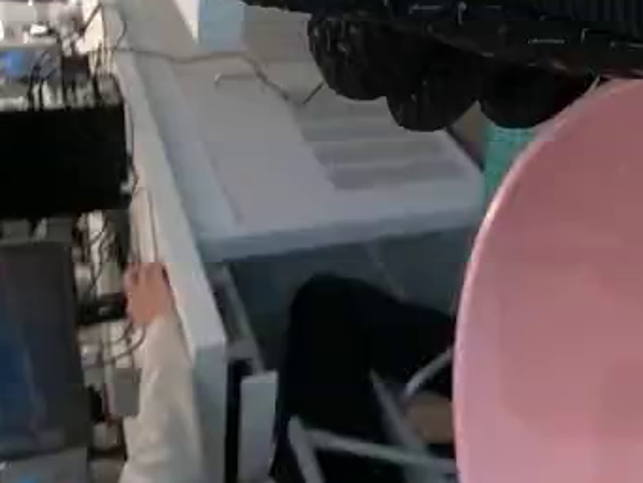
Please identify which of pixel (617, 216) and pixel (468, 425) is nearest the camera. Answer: pixel (617, 216)
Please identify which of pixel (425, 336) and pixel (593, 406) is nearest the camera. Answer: pixel (593, 406)
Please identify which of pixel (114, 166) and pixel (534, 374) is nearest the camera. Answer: pixel (534, 374)
